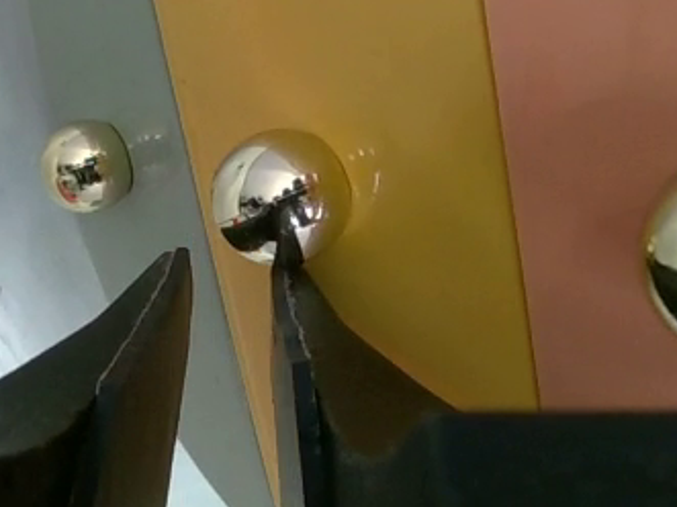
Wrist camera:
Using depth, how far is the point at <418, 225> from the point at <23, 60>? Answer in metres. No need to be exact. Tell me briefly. Roughly 0.16 m in a straight line.
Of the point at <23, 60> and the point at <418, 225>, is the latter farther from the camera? Nope.
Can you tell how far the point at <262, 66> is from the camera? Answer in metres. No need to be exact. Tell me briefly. Roughly 0.13 m from the viewpoint.
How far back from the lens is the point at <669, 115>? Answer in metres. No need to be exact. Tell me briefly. Around 0.09 m.
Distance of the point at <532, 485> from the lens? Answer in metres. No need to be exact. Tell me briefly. It's about 0.03 m away.
